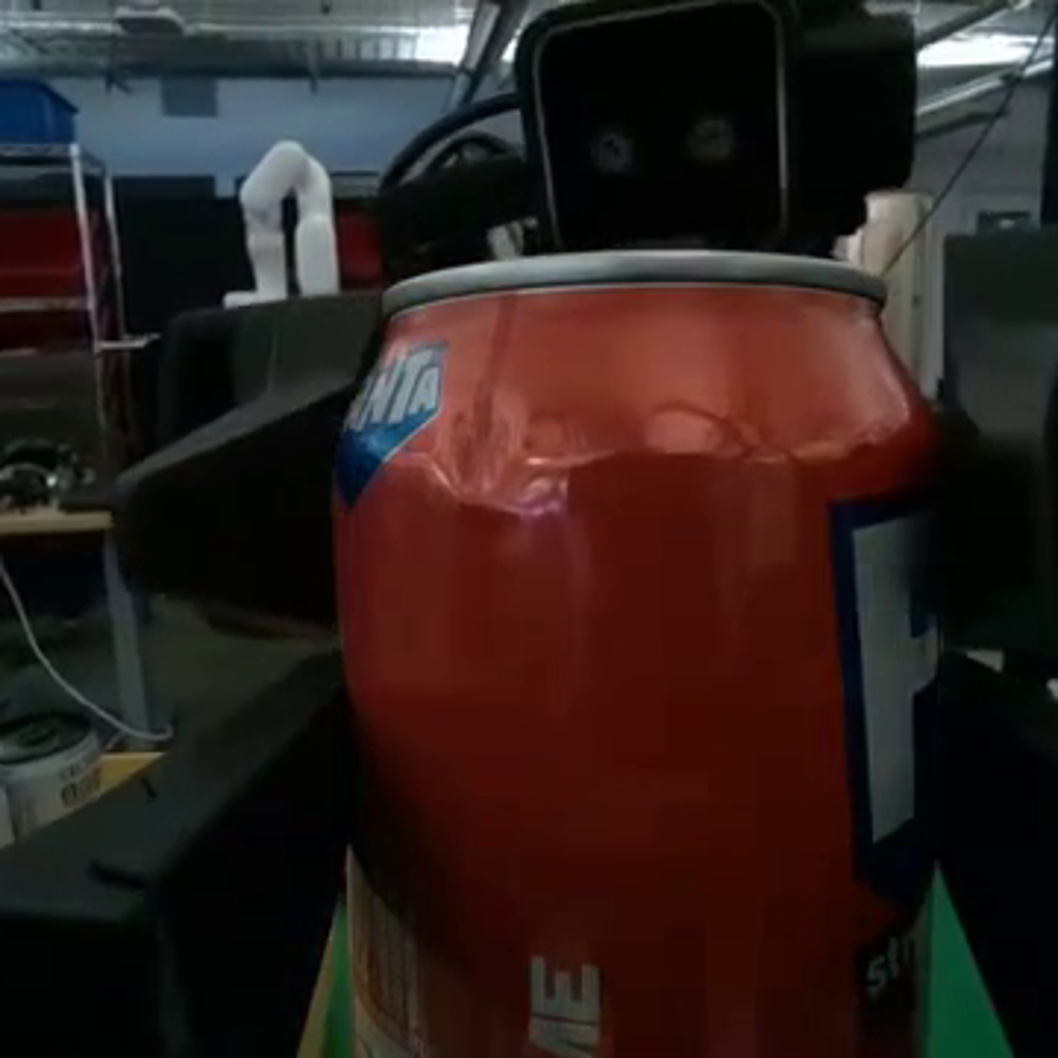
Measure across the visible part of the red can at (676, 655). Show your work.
Actual span ≈ 5.4 cm
Edges: (348, 655), (933, 655)
Apparent span = 933 - 348 = 585 px
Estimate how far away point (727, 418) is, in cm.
7.7
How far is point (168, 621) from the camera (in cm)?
350.9
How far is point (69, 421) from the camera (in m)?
2.815
